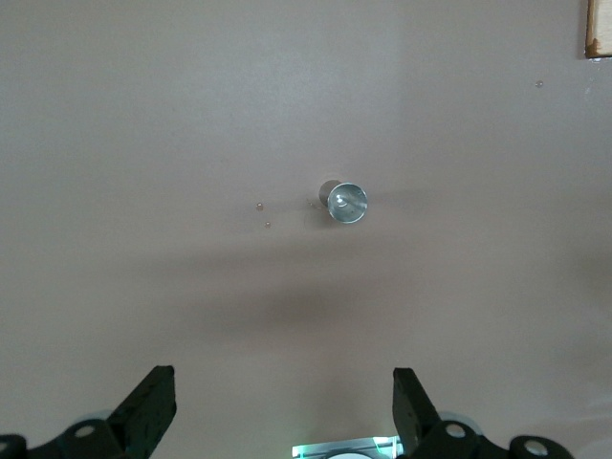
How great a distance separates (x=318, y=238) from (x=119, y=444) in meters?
0.469

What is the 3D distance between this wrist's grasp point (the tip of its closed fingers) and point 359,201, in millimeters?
305

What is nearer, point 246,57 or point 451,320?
point 246,57

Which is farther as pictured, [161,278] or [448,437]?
[161,278]

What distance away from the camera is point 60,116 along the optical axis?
49.6cm

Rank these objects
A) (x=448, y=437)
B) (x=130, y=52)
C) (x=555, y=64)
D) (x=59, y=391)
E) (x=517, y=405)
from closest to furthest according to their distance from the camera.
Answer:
(x=448, y=437)
(x=130, y=52)
(x=555, y=64)
(x=59, y=391)
(x=517, y=405)

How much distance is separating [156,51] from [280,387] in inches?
21.18

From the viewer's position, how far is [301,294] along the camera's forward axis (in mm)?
581

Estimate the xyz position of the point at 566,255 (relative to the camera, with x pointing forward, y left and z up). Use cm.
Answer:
(60.7, -42.5, -3.7)

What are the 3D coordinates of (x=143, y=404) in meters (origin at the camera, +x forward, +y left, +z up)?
(0.121, 0.054, -0.056)

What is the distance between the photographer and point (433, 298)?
603 mm

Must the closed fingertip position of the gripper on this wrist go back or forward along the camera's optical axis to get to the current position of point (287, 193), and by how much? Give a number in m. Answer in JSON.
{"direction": "forward", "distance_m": 0.381}

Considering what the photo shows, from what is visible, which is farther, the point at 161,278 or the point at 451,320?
the point at 451,320

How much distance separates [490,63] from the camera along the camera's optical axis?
0.529 m

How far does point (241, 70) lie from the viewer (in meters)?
0.503

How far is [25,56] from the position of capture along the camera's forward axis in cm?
47.7

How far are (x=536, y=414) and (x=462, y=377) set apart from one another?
174 mm

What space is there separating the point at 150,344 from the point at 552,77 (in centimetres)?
73.0

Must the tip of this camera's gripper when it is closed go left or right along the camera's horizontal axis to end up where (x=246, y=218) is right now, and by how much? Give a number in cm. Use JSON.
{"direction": "left", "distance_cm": 8.3}

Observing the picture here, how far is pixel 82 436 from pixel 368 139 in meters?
0.501

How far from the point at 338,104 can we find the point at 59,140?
1.274 feet

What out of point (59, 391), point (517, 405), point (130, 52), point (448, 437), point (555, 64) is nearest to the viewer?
point (448, 437)

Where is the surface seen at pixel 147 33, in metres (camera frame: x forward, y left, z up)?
(0.484, 0.213, 0.263)

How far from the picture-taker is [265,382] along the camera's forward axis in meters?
0.610

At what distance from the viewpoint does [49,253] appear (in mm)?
535

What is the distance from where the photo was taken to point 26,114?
0.492 m

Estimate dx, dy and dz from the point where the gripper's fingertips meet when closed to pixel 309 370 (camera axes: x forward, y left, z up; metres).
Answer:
(0.448, -0.011, -0.164)
